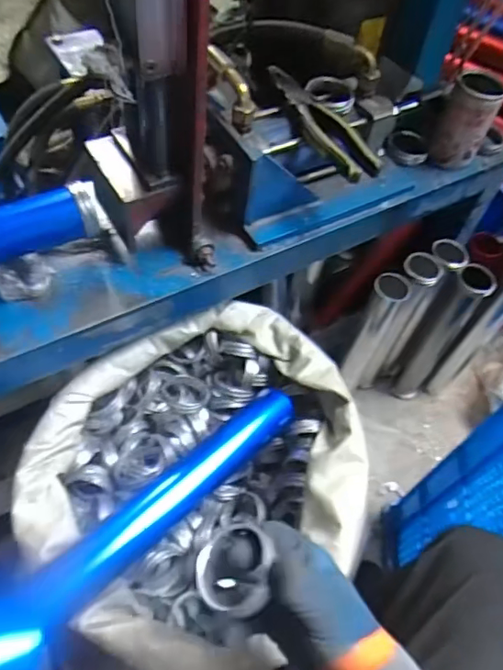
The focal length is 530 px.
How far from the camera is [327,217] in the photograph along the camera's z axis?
65.4 centimetres

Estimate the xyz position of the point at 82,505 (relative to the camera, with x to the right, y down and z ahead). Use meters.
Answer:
(-0.195, 0.196, 0.610)

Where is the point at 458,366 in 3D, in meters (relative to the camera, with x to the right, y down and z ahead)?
(0.411, 0.063, 1.050)

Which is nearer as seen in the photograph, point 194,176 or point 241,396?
point 194,176

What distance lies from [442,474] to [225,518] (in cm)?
33.6

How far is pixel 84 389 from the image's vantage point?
1.972 feet

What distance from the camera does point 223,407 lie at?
2.191 feet

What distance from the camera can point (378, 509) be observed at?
0.991 m

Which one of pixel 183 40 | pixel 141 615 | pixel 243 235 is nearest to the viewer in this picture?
pixel 183 40

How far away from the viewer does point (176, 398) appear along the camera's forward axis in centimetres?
66.3

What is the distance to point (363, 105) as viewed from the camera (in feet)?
2.140

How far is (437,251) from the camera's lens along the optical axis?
84.9cm

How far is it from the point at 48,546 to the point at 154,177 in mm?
365

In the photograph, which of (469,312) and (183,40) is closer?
(183,40)

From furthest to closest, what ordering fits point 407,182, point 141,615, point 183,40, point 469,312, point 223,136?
point 469,312 → point 407,182 → point 223,136 → point 141,615 → point 183,40

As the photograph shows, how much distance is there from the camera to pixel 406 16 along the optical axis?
2.284 ft

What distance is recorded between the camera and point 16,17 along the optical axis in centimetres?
125.5

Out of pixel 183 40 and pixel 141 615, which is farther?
pixel 141 615

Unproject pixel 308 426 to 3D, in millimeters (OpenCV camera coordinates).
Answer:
(67, 106, 613)

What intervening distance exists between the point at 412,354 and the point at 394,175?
405 millimetres

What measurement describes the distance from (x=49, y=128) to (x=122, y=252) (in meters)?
0.280

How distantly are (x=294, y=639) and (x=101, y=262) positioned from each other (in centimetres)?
40.7

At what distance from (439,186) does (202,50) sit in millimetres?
432
